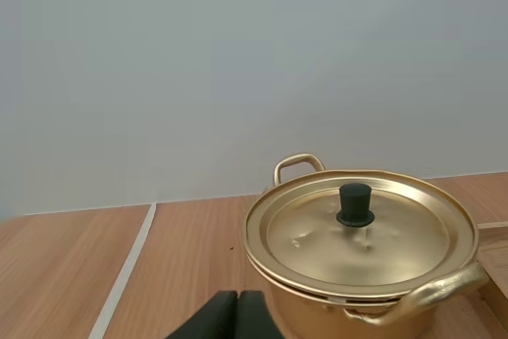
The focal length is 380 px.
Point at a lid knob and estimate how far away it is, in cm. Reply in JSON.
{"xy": [354, 203], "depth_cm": 27.1}
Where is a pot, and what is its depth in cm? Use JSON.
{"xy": [344, 321], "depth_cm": 24.2}
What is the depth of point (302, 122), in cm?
45.5
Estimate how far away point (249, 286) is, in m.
0.345
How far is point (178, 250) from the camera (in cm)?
40.4
